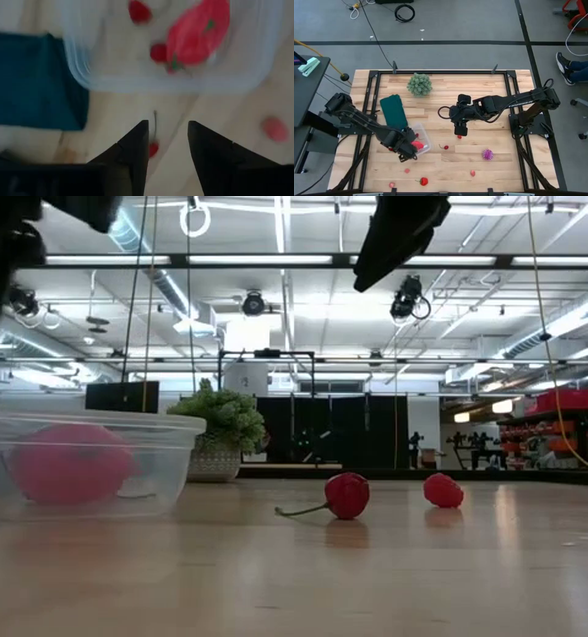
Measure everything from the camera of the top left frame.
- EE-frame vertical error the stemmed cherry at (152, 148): down 8.4 centimetres
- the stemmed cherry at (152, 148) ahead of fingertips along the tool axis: 9.9 centimetres
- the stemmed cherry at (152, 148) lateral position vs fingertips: left 1.0 centimetres
